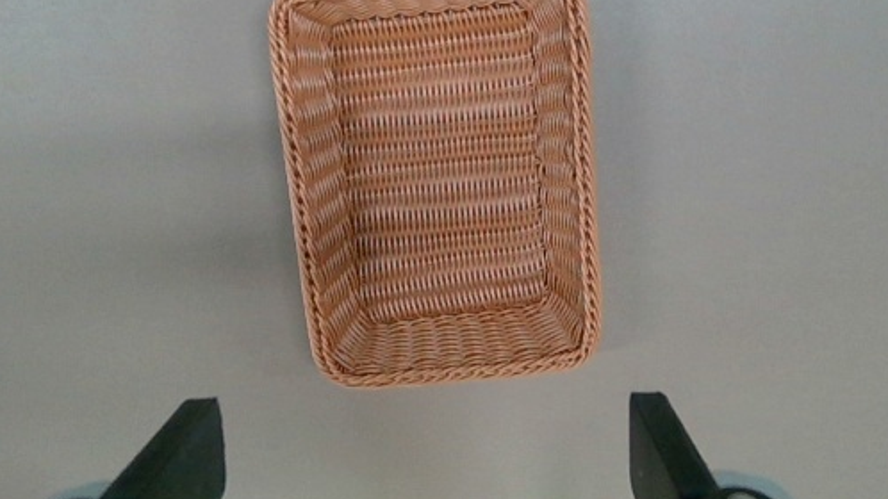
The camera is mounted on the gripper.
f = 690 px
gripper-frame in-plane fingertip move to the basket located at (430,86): left by 21 mm / up by 69 mm
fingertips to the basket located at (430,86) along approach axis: 438 mm
